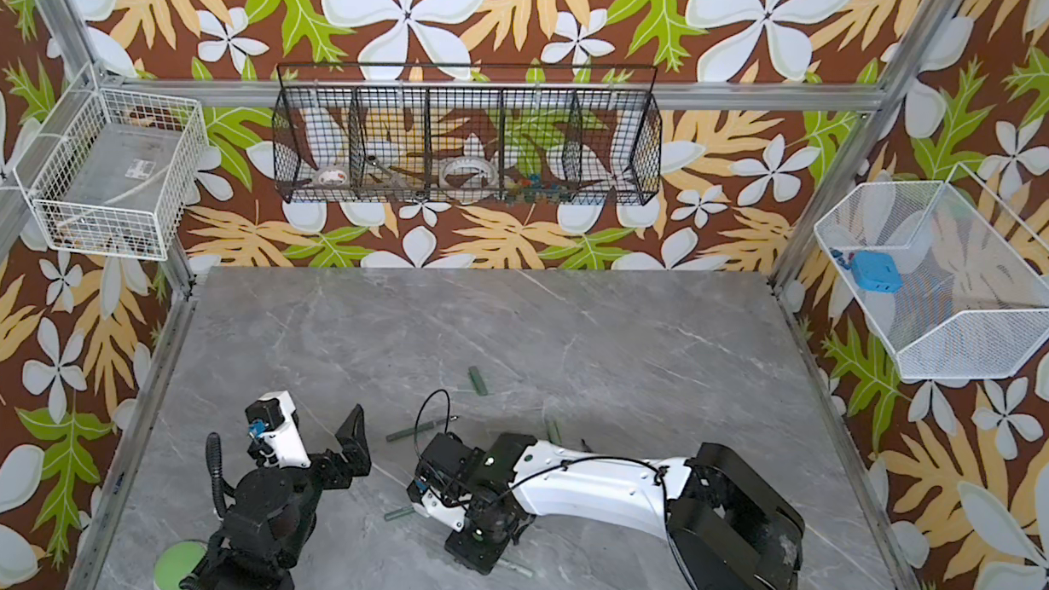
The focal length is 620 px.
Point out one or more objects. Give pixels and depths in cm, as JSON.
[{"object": "black wire basket", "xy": [356, 135], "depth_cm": 98.5}, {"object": "blue object in basket", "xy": [874, 268], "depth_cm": 87.2}]
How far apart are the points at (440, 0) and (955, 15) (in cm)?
69.8
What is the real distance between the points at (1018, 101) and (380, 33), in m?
0.804
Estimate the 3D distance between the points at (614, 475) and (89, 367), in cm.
80.9
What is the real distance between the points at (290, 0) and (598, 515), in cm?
77.5
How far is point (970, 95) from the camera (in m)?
0.815
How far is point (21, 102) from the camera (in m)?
0.804
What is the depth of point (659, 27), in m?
0.885
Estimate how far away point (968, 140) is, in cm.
81.6
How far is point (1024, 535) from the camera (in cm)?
72.4
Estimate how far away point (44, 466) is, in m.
0.844
